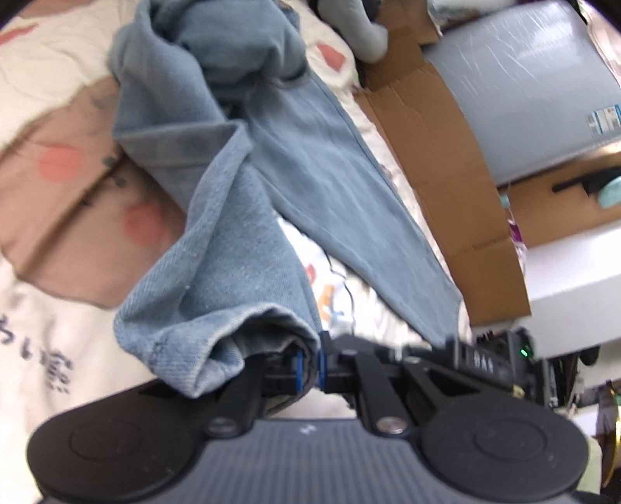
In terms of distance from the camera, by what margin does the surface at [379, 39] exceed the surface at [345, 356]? Approximately 0.352 m.
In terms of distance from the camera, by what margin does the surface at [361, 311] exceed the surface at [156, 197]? Approximately 0.161 m.
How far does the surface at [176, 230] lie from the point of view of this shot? Approximately 0.195 m.
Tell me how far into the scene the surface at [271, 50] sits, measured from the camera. Approximately 0.170 m.
